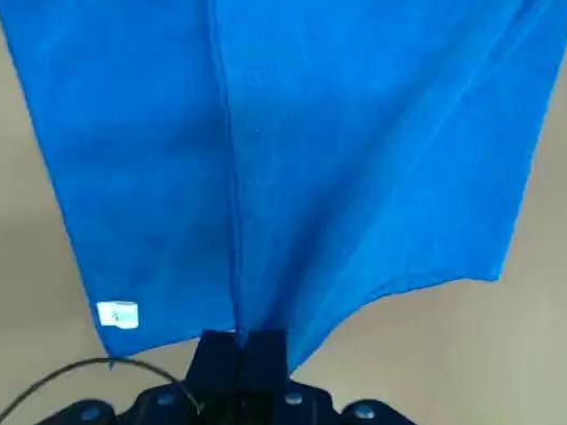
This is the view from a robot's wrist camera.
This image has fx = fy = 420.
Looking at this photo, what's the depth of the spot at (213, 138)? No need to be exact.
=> 31 cm
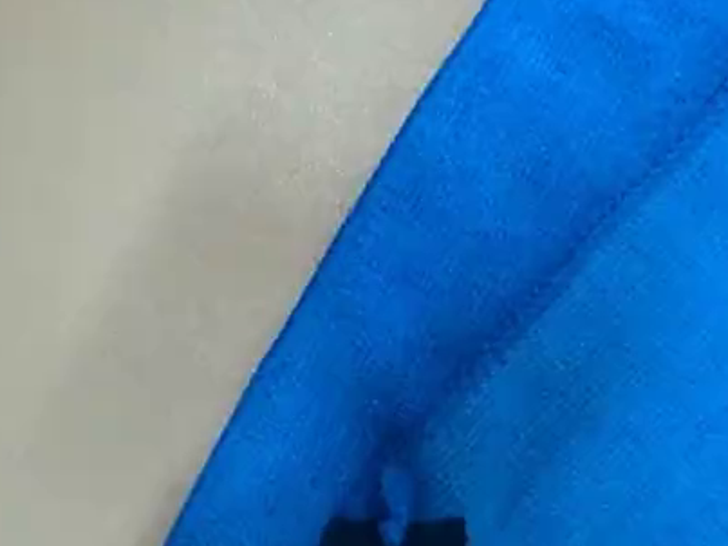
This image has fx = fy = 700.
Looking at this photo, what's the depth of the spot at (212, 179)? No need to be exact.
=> 17 cm
